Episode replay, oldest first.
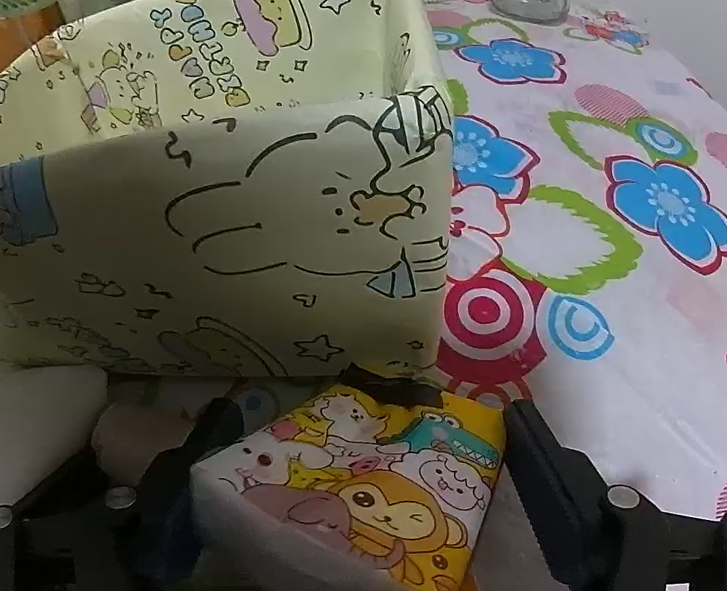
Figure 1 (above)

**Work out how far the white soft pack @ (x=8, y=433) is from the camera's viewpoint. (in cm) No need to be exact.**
The distance from the camera to the white soft pack @ (x=8, y=433) comes out to 11 centimetres.

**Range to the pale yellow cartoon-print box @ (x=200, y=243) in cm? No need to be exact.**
The pale yellow cartoon-print box @ (x=200, y=243) appears at a camera distance of 9 centimetres.

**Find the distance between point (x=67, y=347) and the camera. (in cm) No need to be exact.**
Point (x=67, y=347) appears at a camera distance of 13 centimetres.

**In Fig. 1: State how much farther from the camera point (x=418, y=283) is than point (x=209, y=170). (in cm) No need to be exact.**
Along the optical axis, point (x=418, y=283) is offset behind point (x=209, y=170) by 3 centimetres.

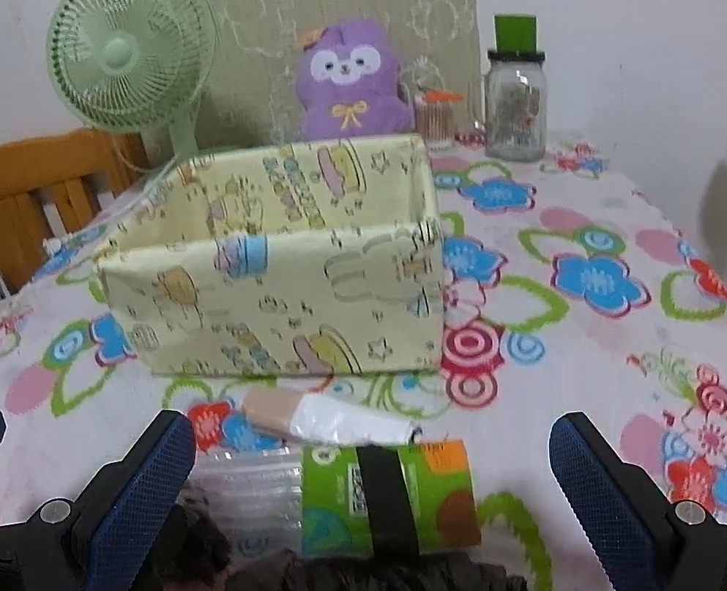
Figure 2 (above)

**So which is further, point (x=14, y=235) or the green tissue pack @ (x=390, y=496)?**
Of point (x=14, y=235) and the green tissue pack @ (x=390, y=496), the more distant from the viewpoint is point (x=14, y=235).

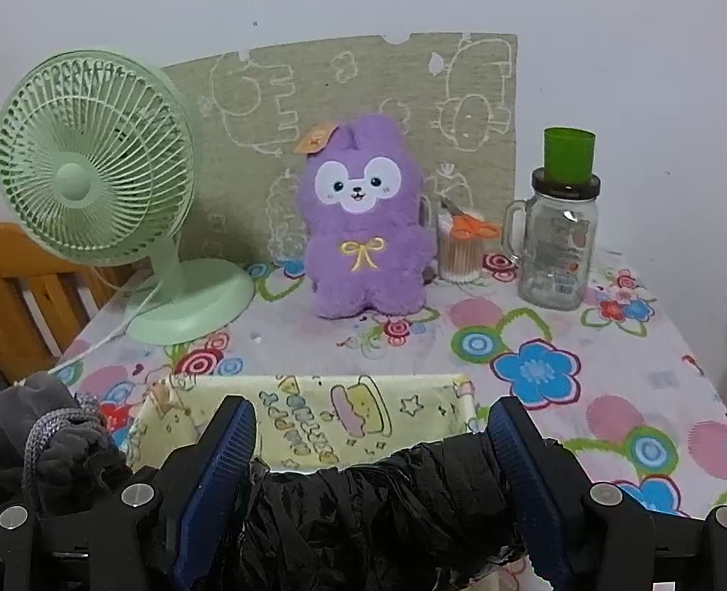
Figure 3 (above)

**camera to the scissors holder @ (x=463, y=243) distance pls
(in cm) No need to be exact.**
Looking through the camera, the scissors holder @ (x=463, y=243) is about 50 centimetres away.

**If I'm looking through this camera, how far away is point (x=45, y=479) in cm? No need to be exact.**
Along the camera's viewing axis, point (x=45, y=479) is 10 centimetres out.

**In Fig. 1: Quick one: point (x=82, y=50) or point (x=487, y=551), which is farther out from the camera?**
For point (x=487, y=551) versus point (x=82, y=50), the deeper object is point (x=82, y=50).

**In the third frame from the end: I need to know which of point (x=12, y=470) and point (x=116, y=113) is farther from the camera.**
Comparing point (x=116, y=113) and point (x=12, y=470), the more distant object is point (x=116, y=113).

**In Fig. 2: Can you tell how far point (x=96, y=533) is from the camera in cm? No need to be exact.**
Along the camera's viewing axis, point (x=96, y=533) is 6 centimetres out.

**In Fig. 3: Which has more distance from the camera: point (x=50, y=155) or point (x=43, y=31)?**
Depth comparison of point (x=43, y=31) and point (x=50, y=155): the farther is point (x=43, y=31).

